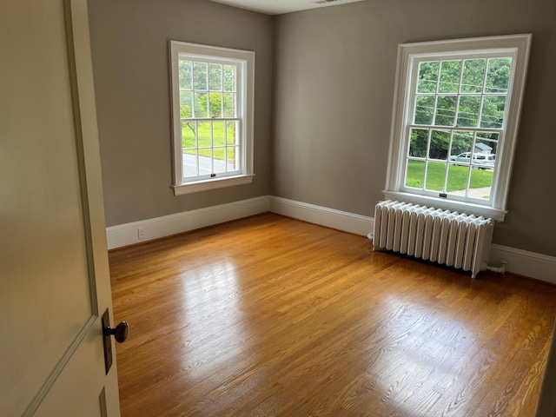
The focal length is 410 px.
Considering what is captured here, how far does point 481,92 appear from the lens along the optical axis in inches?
155

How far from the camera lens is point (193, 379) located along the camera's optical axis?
237 centimetres

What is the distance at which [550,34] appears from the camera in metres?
3.47

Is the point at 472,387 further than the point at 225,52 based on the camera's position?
No

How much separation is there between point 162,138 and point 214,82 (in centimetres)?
100

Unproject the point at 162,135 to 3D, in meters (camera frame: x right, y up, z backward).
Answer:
(-1.27, 0.80, -4.55)

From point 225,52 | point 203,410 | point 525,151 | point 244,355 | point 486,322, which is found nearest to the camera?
point 203,410

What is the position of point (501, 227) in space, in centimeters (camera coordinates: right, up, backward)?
(217, -18, -399)

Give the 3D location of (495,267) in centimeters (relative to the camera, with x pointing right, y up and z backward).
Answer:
(214, -58, -404)

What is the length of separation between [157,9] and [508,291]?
4.32 m

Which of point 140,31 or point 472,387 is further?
point 140,31

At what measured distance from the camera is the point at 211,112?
16.5 feet

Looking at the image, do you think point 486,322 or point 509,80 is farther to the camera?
point 509,80

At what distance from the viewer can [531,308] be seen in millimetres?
3316

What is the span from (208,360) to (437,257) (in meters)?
2.58

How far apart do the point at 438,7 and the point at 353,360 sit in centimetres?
343

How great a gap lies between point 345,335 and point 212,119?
320cm

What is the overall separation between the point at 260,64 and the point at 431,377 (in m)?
4.28

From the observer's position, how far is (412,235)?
421 centimetres

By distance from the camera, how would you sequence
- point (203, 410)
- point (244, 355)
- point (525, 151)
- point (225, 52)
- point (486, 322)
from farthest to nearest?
point (225, 52)
point (525, 151)
point (486, 322)
point (244, 355)
point (203, 410)

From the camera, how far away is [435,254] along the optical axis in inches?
161

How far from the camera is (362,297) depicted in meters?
3.45

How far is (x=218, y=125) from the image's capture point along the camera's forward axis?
5.16 metres
